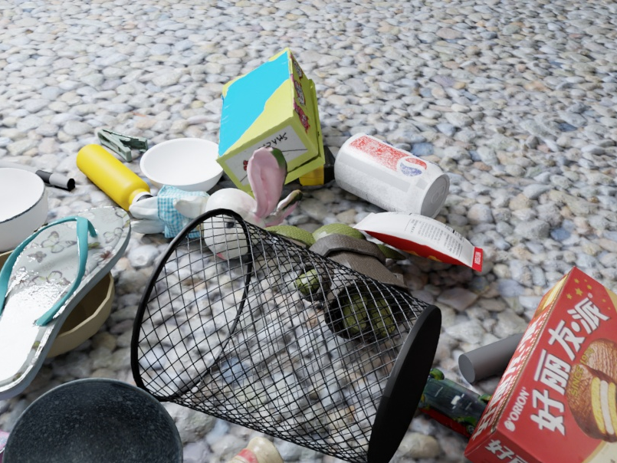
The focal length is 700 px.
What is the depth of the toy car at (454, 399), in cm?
65.9
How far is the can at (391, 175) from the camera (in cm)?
89.7
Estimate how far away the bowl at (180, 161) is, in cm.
91.9
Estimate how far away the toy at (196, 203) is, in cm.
81.8
